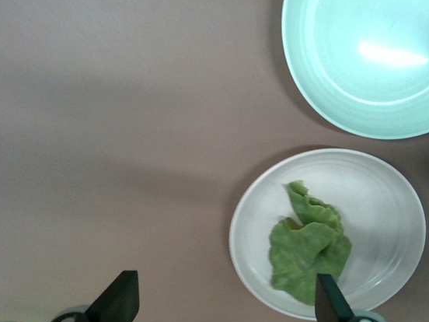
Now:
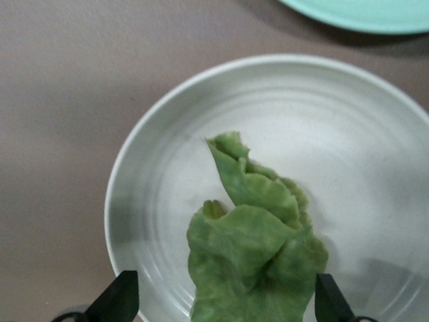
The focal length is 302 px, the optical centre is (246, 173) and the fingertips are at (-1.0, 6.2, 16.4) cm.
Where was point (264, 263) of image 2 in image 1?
[319, 251]
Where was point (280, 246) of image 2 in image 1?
[329, 241]
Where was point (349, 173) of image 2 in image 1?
[362, 200]
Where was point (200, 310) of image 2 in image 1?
[277, 280]
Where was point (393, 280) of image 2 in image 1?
[386, 256]
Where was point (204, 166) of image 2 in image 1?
[281, 199]
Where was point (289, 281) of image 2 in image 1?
[332, 259]
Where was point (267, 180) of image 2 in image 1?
[323, 208]
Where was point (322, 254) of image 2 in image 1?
[349, 244]
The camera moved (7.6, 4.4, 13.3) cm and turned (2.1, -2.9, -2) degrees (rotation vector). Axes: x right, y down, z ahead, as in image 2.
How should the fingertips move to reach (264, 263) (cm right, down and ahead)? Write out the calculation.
In image 1: (319, 251)
Lens distortion: small
Corrected for the turn = (319, 251) rotated by (-2.1, 2.9, 2) degrees = (333, 267)
Parallax in x = 333 - 264 = 69 px
Pixels from centre = 333 - 246 = 87 px
Depth = (focal length * move right - pixels from centre * move ahead) / parallax = (302 * 7.6 - 87 * 13.3) / 69 = (2295.2 - 1157.1) / 69 = 1138.1 / 69 = 16.5 cm
Right of the camera = (x - centre x) * depth / focal length = (264 - 246) * 16.5 / 302 = 1.0 cm
Down from the camera = (y - centre y) * depth / focal length = (263 - 173) * 16.5 / 302 = 4.9 cm
Offset = (right, down, depth) - fingertips = (1.0, 4.9, 16.5) - (-1.0, 6.2, 16.4) = (2.0, -1.3, 0.1) cm
Would closing now pinch that exact spot? maybe
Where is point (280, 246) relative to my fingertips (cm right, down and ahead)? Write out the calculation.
In image 1: (329, 241)
Lens distortion: small
Corrected for the turn = (329, 241) rotated by (-2.1, 2.9, 2) degrees = (344, 257)
Parallax in x = 344 - 280 = 64 px
Pixels from centre = 344 - 246 = 98 px
Depth = (focal length * move right - pixels from centre * move ahead) / parallax = (302 * 7.6 - 98 * 13.3) / 64 = (2295.2 - 1303.4) / 64 = 991.8 / 64 = 15.5 cm
Right of the camera = (x - centre x) * depth / focal length = (280 - 246) * 15.5 / 302 = 1.7 cm
Down from the camera = (y - centre y) * depth / focal length = (246 - 173) * 15.5 / 302 = 3.7 cm
Offset = (right, down, depth) - fingertips = (1.7, 3.7, 15.5) - (-1.0, 6.2, 16.4) = (2.7, -2.5, -0.9) cm
Would closing now pinch that exact spot? no
